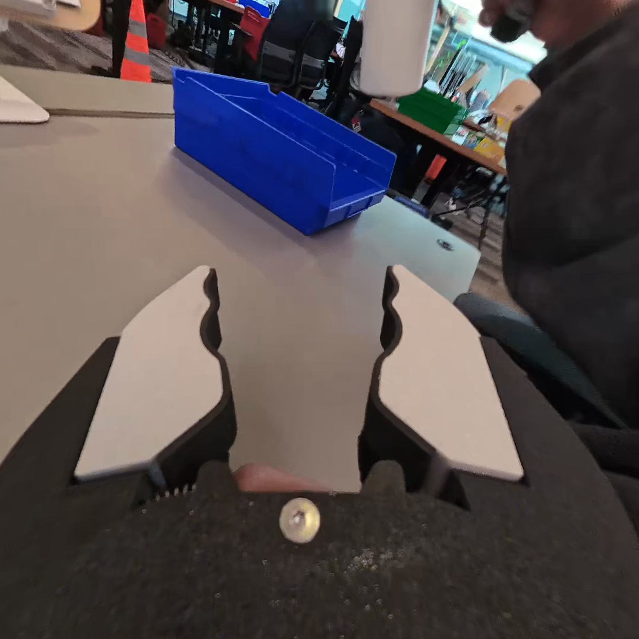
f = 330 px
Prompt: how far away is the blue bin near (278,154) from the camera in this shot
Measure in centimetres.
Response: 38.3

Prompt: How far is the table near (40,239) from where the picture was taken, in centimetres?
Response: 25.8

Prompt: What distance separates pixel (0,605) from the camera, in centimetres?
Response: 4.6

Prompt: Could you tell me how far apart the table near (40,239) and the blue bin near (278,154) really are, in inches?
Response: 10.2

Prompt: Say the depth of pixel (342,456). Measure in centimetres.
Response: 23.4

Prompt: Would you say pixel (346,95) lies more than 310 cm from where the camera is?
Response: No

